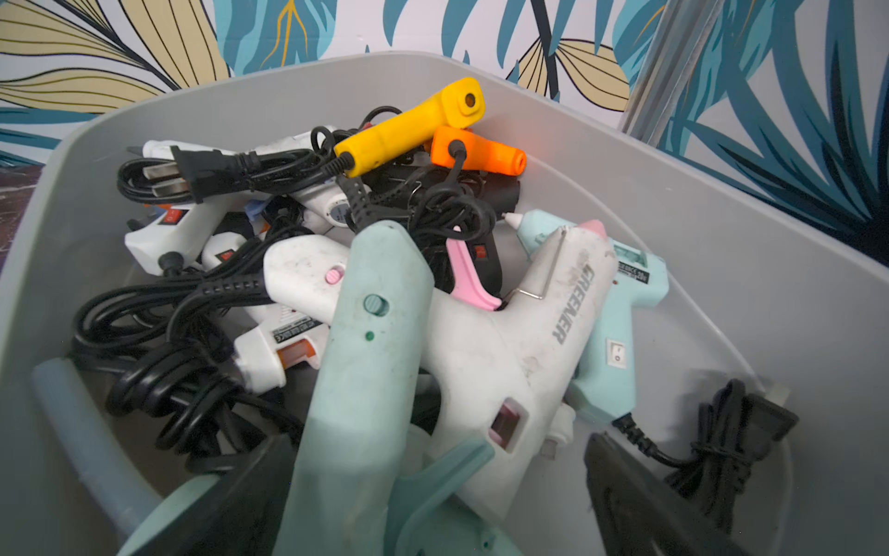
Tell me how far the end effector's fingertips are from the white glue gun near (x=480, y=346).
5.2 cm
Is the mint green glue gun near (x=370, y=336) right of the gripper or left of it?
left
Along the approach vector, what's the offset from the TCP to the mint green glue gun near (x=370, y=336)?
1.8 cm
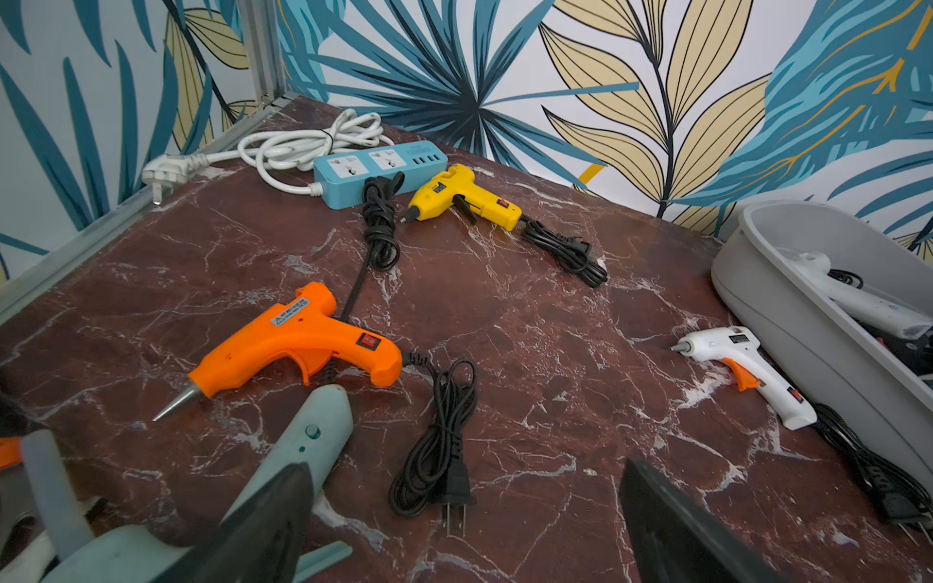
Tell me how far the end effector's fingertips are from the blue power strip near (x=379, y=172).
33.6 cm
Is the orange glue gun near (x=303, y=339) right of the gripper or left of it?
left
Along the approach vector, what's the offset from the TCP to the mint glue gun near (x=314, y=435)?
7.7 cm
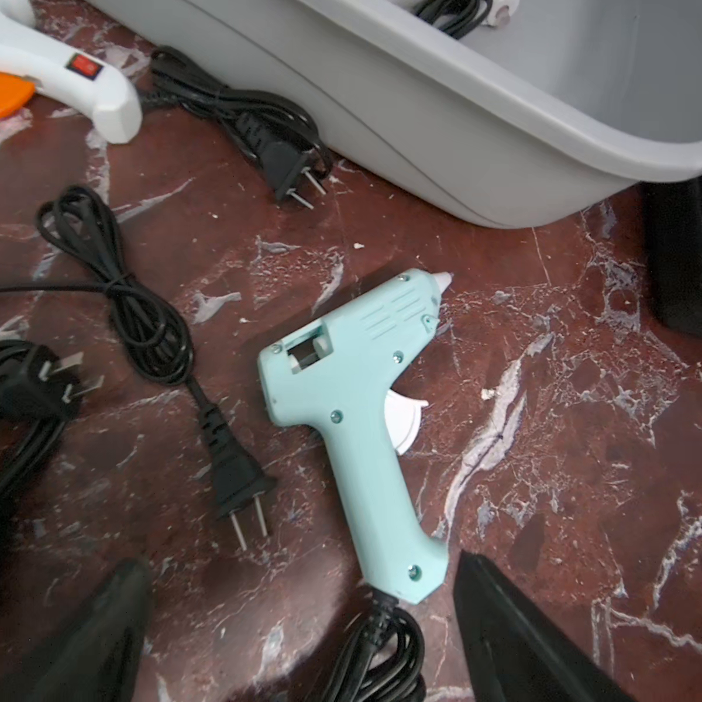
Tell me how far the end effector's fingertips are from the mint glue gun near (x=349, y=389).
8.4 cm
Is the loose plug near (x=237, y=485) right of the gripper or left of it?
left
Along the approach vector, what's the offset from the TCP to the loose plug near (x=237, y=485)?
5.6 cm
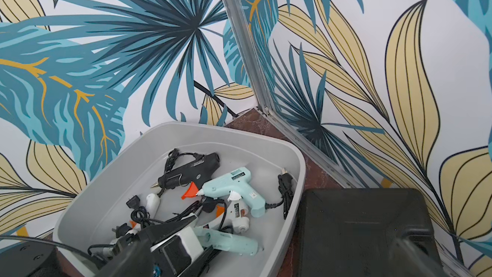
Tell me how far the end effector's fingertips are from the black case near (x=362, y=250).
31.0 cm
